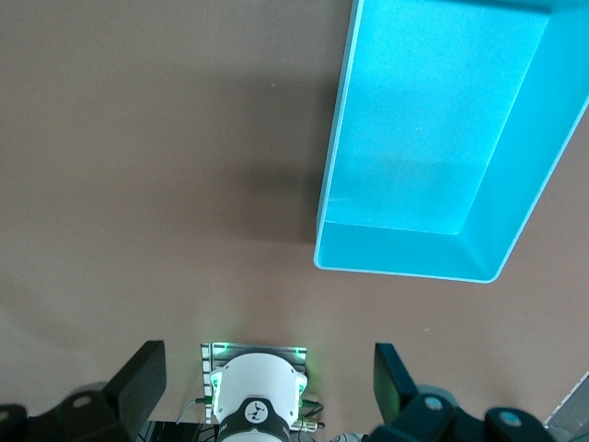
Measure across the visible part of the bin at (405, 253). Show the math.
Real size ≈ 24.0 cm
Edge pixels: (333, 124), (566, 144)
Apparent size = √((566 − 333)² + (144 − 124)²) = 234 px
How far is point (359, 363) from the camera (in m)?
0.695
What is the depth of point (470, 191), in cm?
50.2
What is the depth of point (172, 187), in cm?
49.4
